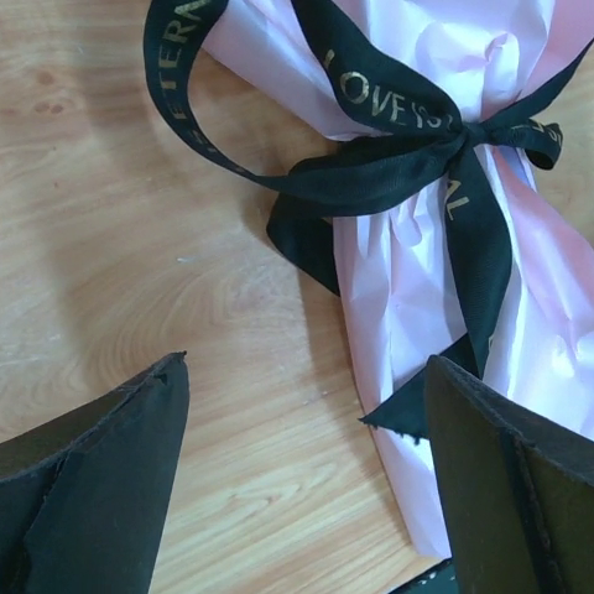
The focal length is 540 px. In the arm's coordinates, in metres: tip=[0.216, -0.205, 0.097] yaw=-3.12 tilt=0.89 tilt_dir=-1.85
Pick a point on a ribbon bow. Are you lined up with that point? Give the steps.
Ribbon bow: pixel (418, 149)
Going straight down, the gripper lands at: (231, 329)
Error right in the image ≈ 0.048 m
Error up in the image ≈ 0.068 m
Image right, in the arm's axes = (cos(yaw), sin(yaw)) = (cos(-3.12), sin(-3.12)) = (-1.000, -0.022)
Image up, in the arm's axes = (-sin(yaw), cos(yaw)) = (0.022, -1.000)
Move = error right * image right + error up * image up = 0.048 * (-1.000, -0.022) + 0.068 * (0.022, -1.000) = (-0.047, -0.069) m
Target = tip + move = (0.216, -0.205) + (-0.047, -0.069) = (0.169, -0.274) m
Distance to move = sqrt((-0.047)^2 + (-0.069)^2) = 0.083 m
Lined up (within 0.02 m)? 0.083 >= 0.02, so no
